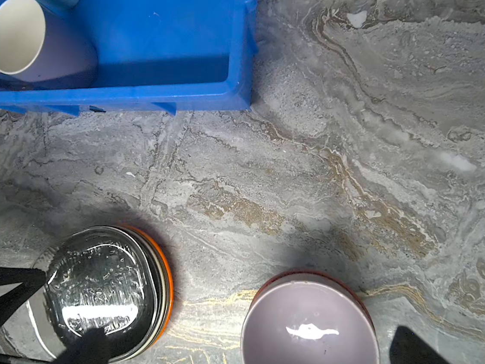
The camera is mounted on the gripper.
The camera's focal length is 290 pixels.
how much to move the arm left or right and up or down so it lines up with the lavender bowl at (311, 344)
[centimetres] Roughly is fine. Write numbers in words.
six centimetres right, eighteen centimetres down
The orange plate at (167, 268) within 60 centimetres of the fingers' ends? True or false?
true
Measured only along the gripper's pointing direction, how far away from the fingertips is the lavender bowl at (311, 344) (centimetres)? Roughly is fine. Write numbers in words.
twelve centimetres
